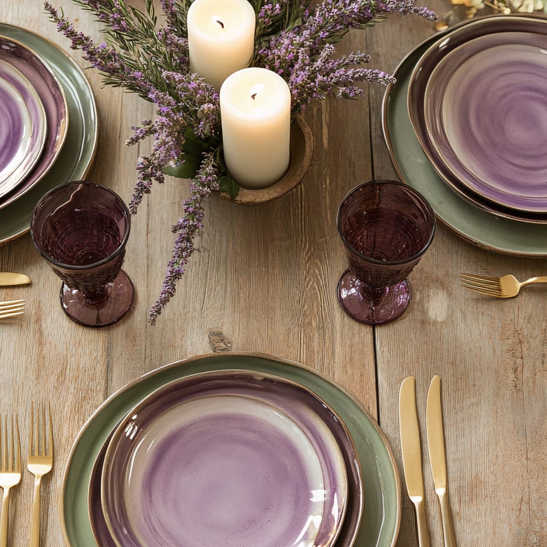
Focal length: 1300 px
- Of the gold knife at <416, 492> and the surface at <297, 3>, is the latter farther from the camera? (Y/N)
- Y
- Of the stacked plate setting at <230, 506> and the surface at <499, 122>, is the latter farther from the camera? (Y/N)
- Y
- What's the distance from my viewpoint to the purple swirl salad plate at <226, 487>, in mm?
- 1206mm
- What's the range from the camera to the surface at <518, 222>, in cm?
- 135.1cm
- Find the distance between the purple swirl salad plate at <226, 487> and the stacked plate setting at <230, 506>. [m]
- 0.019m
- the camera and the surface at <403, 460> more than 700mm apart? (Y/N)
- Y
